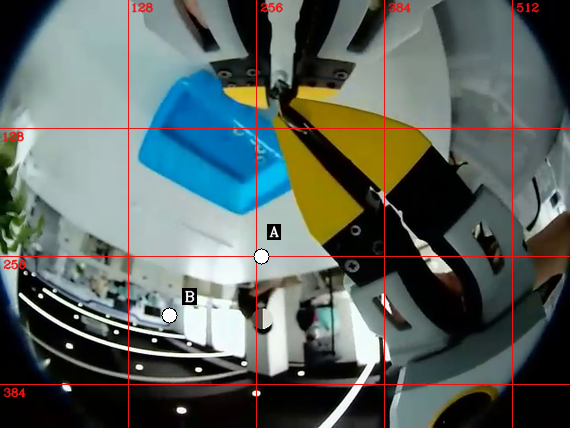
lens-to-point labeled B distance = 4.118 meters.
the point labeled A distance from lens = 0.605 meters.
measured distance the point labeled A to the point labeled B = 5.860 meters.
